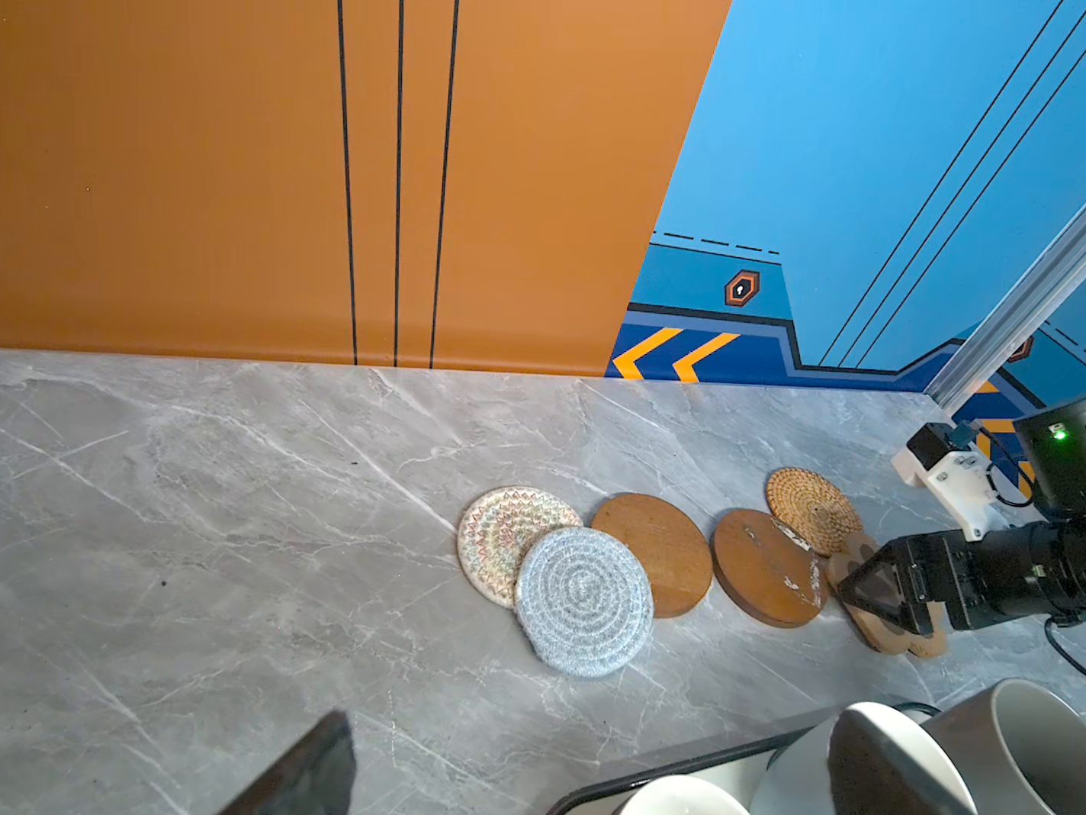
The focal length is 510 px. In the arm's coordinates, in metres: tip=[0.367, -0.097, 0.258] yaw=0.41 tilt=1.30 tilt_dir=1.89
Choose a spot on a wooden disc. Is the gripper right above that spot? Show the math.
Wooden disc: at (639, 520)
Where the gripper would land: below the picture
Error right in the picture ~ 0.113 m
Error up in the picture ~ 0.254 m
Picture right, in the arm's axes = (cos(yaw), sin(yaw)) = (cos(0.41), sin(0.41)) = (0.917, 0.399)
Picture up, in the arm's axes = (-sin(yaw), cos(yaw)) = (-0.399, 0.917)
Move = error right * picture right + error up * picture up = 0.113 * (0.917, 0.399) + 0.254 * (-0.399, 0.917) = (0.002, 0.278) m
New position = tip + move = (0.367, -0.097) + (0.002, 0.278) = (0.369, 0.181) m
Distance to move = sqrt(0.002**2 + 0.278**2) = 0.278 m
Lined up (within 0.02 m)? 0.278 >= 0.02, so no
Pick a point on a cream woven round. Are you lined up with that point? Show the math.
Cream woven round: at (512, 513)
Where the gripper would land: below the picture
Error right in the picture ~ 0.003 m
Error up in the picture ~ 0.242 m
Picture right, in the arm's axes = (cos(yaw), sin(yaw)) = (cos(0.41), sin(0.41)) = (0.917, 0.399)
Picture up, in the arm's axes = (-sin(yaw), cos(yaw)) = (-0.399, 0.917)
Move = error right * picture right + error up * picture up = 0.003 * (0.917, 0.399) + 0.242 * (-0.399, 0.917) = (-0.094, 0.223) m
New position = tip + move = (0.367, -0.097) + (-0.094, 0.223) = (0.273, 0.126) m
Distance to move = sqrt((-0.094)**2 + 0.223**2) = 0.242 m
Lined up (within 0.02 m)? 0.242 >= 0.02, so no
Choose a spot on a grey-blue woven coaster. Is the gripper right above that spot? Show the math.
Grey-blue woven coaster: at (583, 593)
Where the gripper would land: below the picture
Error right in the picture ~ 0.062 m
Error up in the picture ~ 0.178 m
Picture right, in the arm's axes = (cos(yaw), sin(yaw)) = (cos(0.41), sin(0.41)) = (0.917, 0.399)
Picture up, in the arm's axes = (-sin(yaw), cos(yaw)) = (-0.399, 0.917)
Move = error right * picture right + error up * picture up = 0.062 * (0.917, 0.399) + 0.178 * (-0.399, 0.917) = (-0.014, 0.188) m
New position = tip + move = (0.367, -0.097) + (-0.014, 0.188) = (0.353, 0.091) m
Distance to move = sqrt((-0.014)**2 + 0.188**2) = 0.189 m
Lined up (within 0.02 m)? 0.189 >= 0.02, so no
